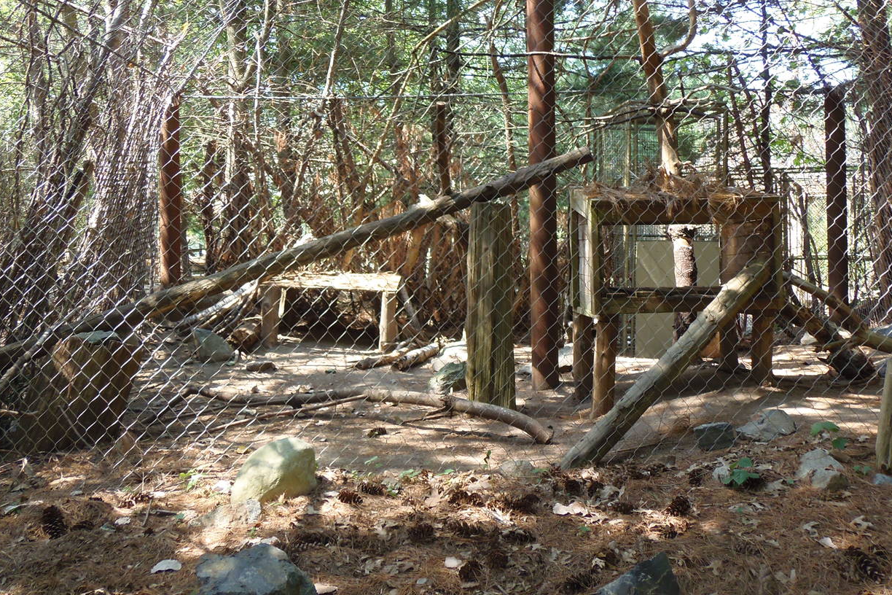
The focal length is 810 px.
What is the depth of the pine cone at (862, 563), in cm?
214.0
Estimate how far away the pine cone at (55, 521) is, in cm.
224.9
